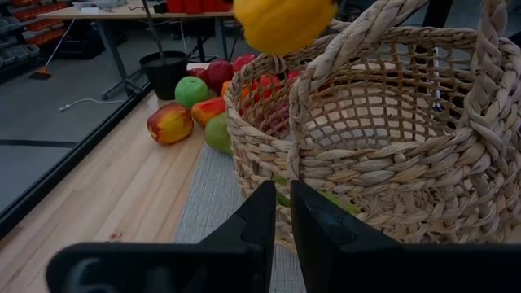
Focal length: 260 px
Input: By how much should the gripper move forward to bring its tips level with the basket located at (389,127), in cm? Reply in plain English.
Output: Depth-wise, along the approach, the basket located at (389,127) lies in front of the fingers by 30.3 centimetres.
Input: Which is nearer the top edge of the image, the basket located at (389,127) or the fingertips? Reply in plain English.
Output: The basket located at (389,127) is nearer the top of the image than the fingertips.
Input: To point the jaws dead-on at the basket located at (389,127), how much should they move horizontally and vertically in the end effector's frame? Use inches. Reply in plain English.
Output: To line the gripper up with the basket located at (389,127) in its own frame, it should move 7.4 inches right and 2.1 inches down.
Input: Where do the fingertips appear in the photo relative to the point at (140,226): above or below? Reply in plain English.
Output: The fingertips appear above the point at (140,226) in the photo.
